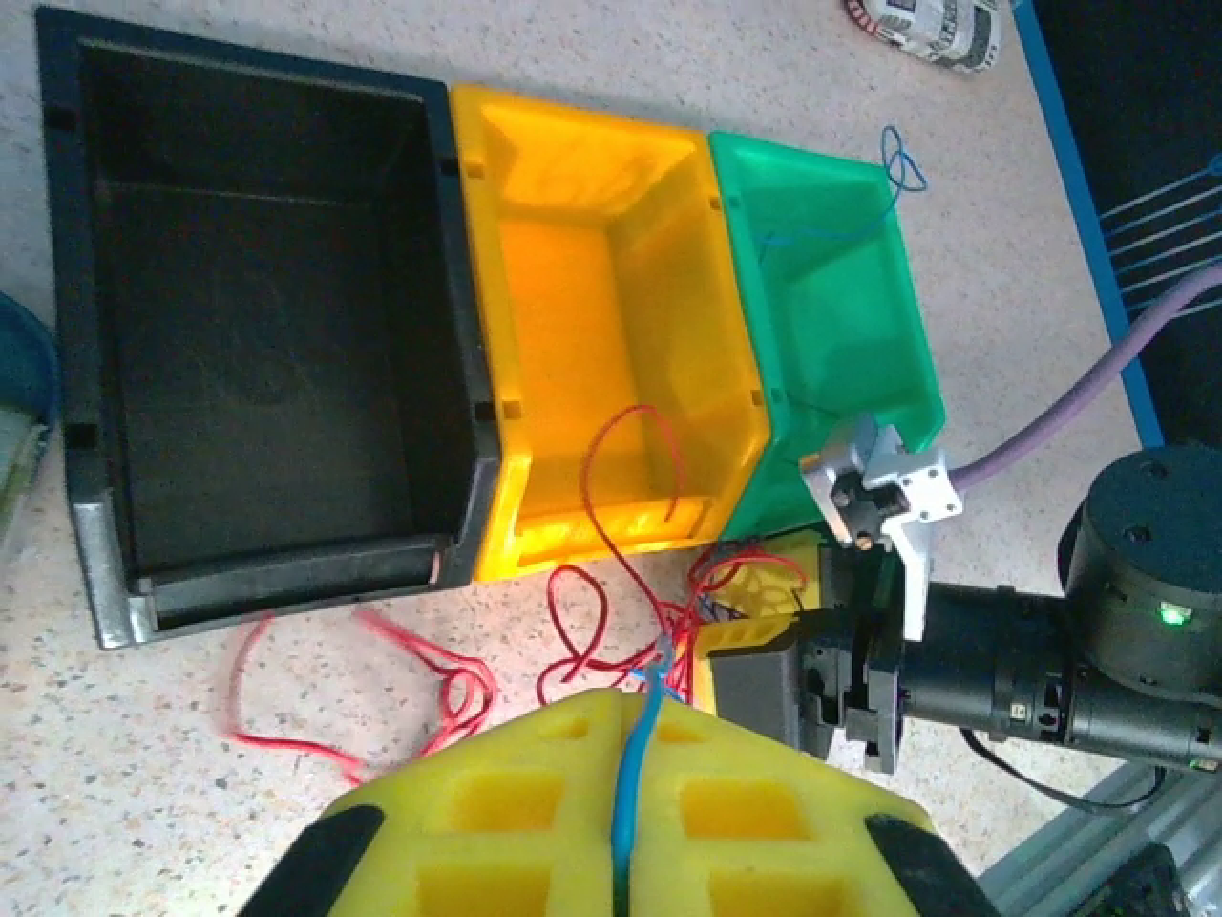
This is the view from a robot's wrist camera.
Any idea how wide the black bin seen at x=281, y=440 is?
11.9 cm
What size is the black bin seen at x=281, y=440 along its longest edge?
18.4 cm
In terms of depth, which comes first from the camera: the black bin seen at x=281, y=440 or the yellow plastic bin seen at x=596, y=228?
the black bin
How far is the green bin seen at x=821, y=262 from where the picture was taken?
41.0 cm
